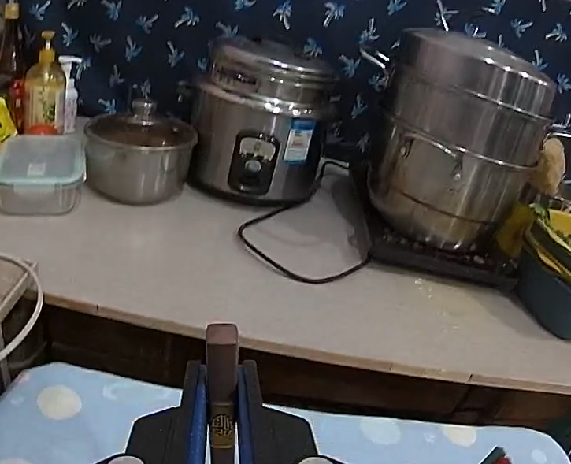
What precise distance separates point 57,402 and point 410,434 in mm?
394

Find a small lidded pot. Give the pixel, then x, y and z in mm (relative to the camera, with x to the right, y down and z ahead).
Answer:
(139, 155), at (-225, -120, 721)

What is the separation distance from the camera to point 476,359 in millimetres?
615

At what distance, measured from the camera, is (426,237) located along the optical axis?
76.6 cm

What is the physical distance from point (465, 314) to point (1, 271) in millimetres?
654

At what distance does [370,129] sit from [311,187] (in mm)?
272

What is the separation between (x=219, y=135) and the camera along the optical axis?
78.2cm

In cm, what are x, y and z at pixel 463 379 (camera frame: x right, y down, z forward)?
(23.8, 18.9, 58.8)

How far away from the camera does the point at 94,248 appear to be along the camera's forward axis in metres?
0.632

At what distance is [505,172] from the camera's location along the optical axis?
697mm

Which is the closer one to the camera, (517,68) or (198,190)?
(517,68)

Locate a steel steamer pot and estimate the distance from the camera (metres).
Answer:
(462,137), 0.676 metres

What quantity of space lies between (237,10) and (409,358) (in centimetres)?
75.4

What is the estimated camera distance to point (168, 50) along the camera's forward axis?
0.996 metres

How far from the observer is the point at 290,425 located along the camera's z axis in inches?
3.76

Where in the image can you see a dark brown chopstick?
(220, 369)

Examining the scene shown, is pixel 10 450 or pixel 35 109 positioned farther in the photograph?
pixel 35 109

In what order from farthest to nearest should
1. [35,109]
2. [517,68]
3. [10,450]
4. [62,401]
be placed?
1. [35,109]
2. [517,68]
3. [62,401]
4. [10,450]

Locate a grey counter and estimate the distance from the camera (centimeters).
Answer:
(179, 273), 63.1 centimeters

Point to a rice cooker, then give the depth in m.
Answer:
(260, 130), 0.762 m

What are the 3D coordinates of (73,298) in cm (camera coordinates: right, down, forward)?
(-25.1, 8.0, 53.4)

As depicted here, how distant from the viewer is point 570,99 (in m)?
0.948
